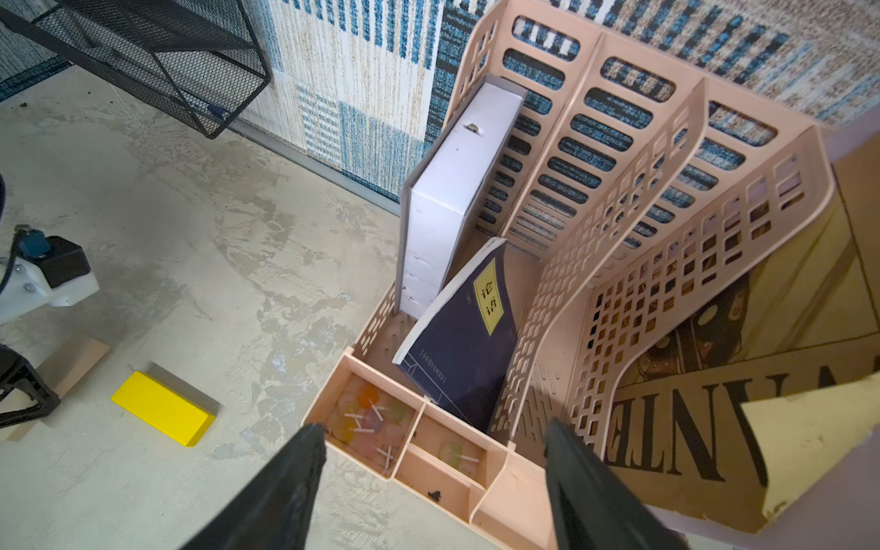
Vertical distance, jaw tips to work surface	10.7 inches
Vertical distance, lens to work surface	14.9 inches
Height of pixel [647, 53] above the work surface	10.7 inches
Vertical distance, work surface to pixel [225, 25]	5.4 inches
